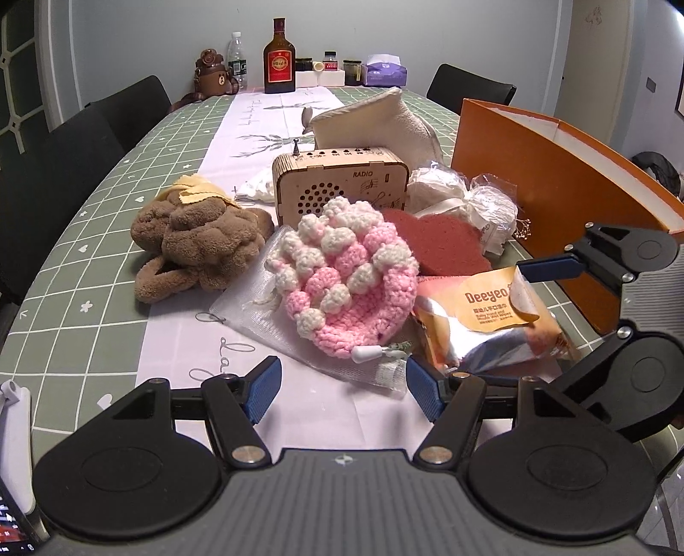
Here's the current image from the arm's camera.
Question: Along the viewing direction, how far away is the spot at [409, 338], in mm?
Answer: 191 millimetres from the camera.

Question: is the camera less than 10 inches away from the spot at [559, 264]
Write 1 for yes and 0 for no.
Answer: 1

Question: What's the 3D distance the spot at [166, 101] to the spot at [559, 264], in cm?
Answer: Close to 105.5 centimetres.

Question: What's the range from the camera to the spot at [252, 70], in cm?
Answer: Its depth is about 89.0 centimetres.

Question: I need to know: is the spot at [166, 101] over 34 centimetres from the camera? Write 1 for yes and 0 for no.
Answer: 1

